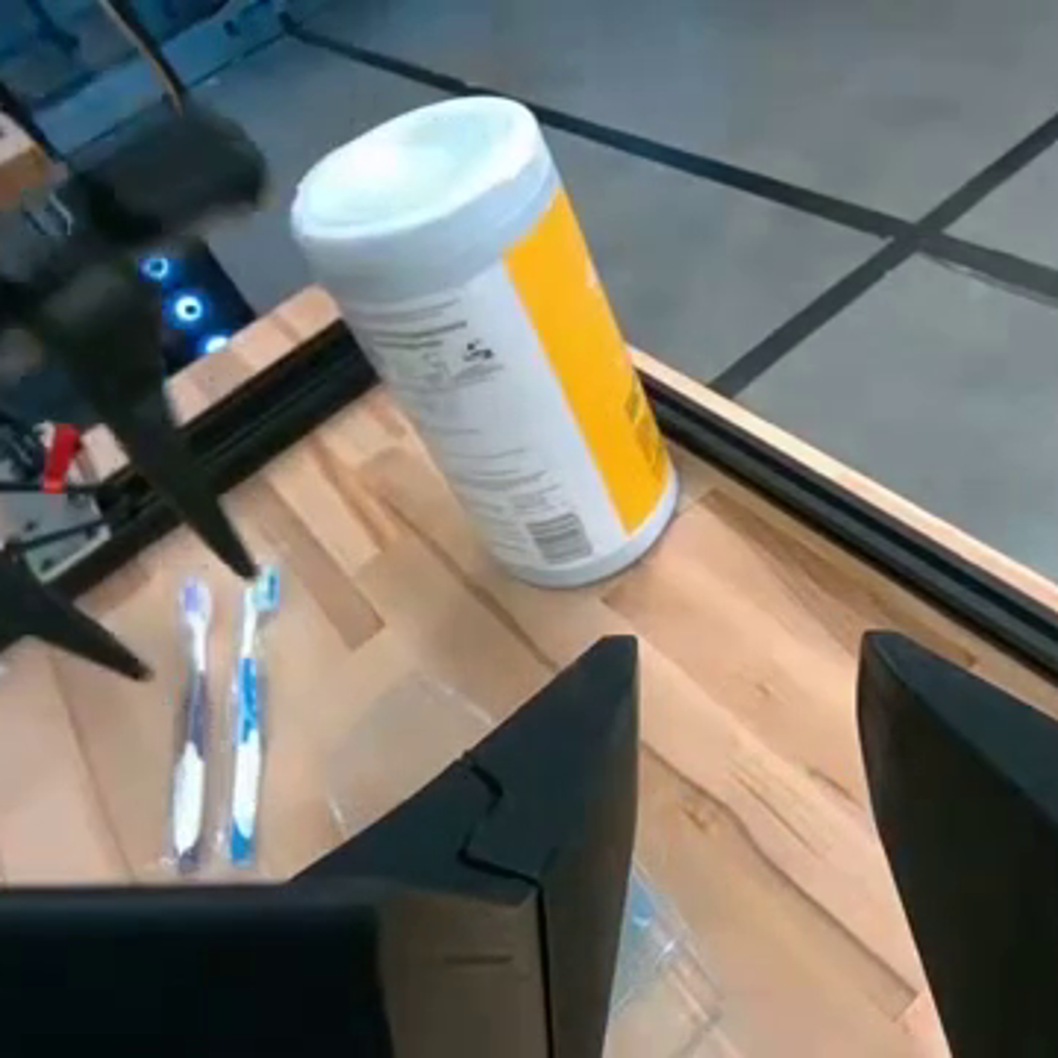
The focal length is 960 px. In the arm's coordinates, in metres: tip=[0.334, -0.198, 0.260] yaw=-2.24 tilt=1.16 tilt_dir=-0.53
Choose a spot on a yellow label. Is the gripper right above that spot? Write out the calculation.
Yellow label: at (580, 345)
Where the gripper would land: below the image
Offset right in the image ≈ -0.092 m
Offset up in the image ≈ 0.274 m
Image right, in the arm's axes = (cos(yaw), sin(yaw)) = (cos(-2.24), sin(-2.24)) = (-0.620, -0.784)
Image up, in the arm's axes = (-sin(yaw), cos(yaw)) = (0.784, -0.620)
Move = offset right · image right + offset up · image up = -0.092 · (-0.620, -0.784) + 0.274 · (0.784, -0.620) = (0.272, -0.098) m
Goal = tip + move = (0.334, -0.198) + (0.272, -0.098) = (0.606, -0.296) m
Distance to move = √(0.272² + (-0.098)²) = 0.289 m
Lined up (within 0.02 m)? 0.289 ≥ 0.02, so no
